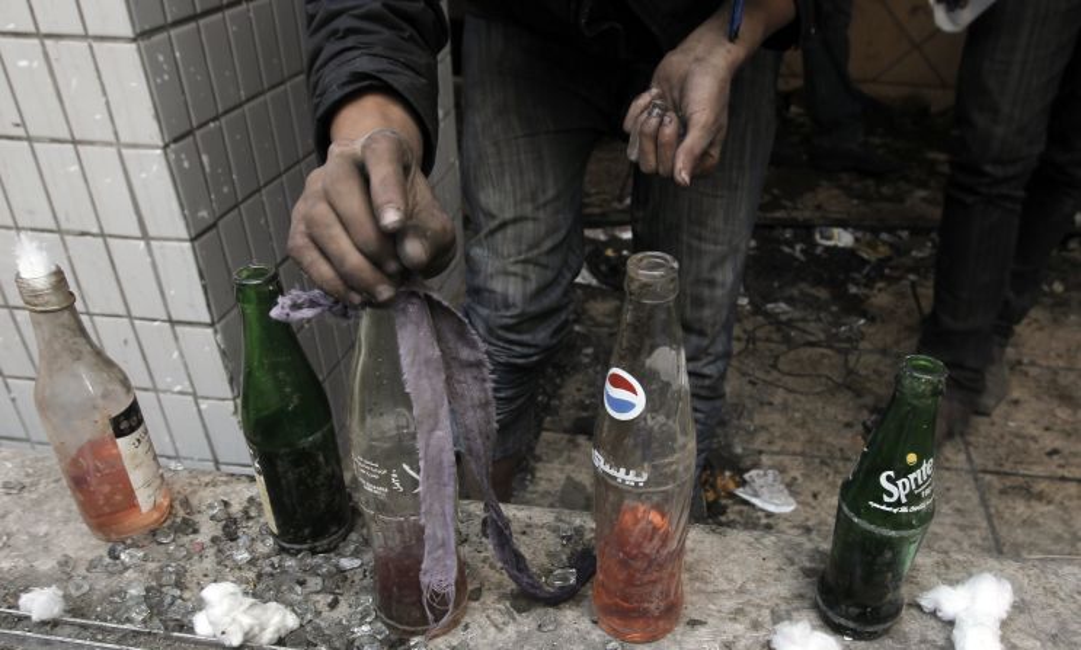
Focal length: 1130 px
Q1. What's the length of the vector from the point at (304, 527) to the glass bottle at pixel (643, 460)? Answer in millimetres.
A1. About 256 mm

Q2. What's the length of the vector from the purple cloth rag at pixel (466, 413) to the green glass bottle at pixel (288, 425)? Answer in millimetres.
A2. About 161 mm

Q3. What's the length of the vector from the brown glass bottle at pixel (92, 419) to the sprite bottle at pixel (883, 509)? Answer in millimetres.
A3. About 530 mm

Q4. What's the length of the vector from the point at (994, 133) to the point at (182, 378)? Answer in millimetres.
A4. About 829 mm

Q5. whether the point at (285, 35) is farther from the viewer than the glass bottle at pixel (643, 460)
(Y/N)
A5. Y

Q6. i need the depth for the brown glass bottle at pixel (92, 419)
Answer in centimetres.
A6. About 78.4 cm

